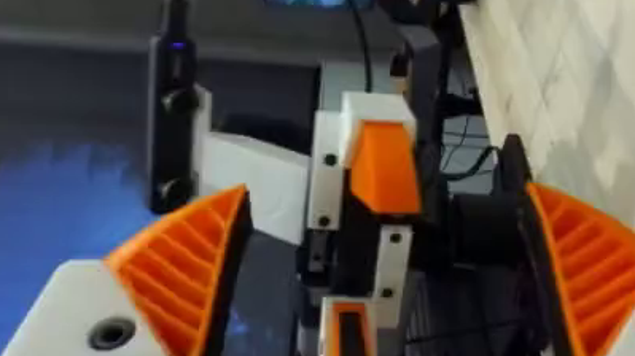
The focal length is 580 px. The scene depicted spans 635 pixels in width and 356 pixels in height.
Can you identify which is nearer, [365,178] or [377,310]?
[365,178]

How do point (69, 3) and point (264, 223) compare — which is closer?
point (264, 223)

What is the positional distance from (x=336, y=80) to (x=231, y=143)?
99.08 inches

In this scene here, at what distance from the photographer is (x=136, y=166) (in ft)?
8.82

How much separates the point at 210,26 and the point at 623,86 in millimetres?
2890

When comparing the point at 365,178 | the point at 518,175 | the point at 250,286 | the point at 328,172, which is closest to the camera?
the point at 365,178

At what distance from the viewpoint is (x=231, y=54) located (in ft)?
9.84

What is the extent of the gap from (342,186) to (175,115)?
0.13m

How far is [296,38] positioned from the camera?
303.0cm

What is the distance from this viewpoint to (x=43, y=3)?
3.01m

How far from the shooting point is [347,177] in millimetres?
346

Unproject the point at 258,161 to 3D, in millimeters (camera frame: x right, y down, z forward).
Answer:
(-39, -11, 395)

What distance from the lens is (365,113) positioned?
0.30 metres

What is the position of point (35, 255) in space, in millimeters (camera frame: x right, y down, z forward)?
(-1094, 301, 2393)

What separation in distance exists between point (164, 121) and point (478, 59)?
0.47 m

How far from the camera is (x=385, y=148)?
273 millimetres

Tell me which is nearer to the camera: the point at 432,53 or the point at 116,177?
the point at 432,53

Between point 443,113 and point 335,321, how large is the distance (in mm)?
731

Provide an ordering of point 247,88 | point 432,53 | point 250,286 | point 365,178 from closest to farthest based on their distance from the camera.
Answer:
1. point 365,178
2. point 432,53
3. point 250,286
4. point 247,88

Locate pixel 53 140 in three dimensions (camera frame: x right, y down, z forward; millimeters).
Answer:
(-1194, -172, 2768)

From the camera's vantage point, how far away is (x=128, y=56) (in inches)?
123.44

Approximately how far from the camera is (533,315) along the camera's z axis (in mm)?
467

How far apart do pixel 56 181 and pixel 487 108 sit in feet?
7.72
